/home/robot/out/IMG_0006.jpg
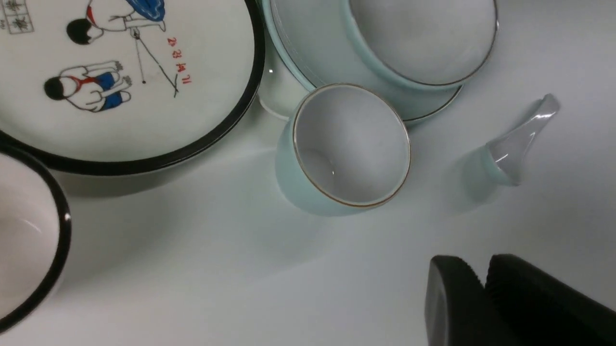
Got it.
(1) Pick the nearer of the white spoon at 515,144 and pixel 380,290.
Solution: Pixel 380,290
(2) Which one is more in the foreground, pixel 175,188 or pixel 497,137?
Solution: Pixel 175,188
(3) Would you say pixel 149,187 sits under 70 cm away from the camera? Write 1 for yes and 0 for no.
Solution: 1
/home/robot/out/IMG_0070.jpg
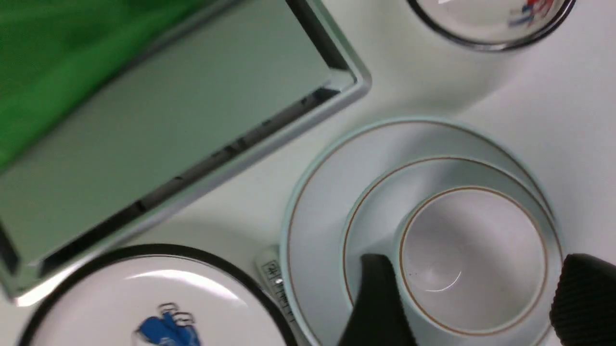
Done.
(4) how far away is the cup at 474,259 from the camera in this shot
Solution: 27.6 cm
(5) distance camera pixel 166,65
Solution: 29.1 cm
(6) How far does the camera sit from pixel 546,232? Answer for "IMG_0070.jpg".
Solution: 27.5 cm
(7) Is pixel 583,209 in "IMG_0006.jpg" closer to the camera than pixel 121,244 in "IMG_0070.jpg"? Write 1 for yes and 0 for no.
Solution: 0
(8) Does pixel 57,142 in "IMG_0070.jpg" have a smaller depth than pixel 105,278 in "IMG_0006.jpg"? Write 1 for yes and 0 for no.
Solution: 0
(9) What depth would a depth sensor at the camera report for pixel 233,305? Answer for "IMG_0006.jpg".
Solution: 26.6 cm
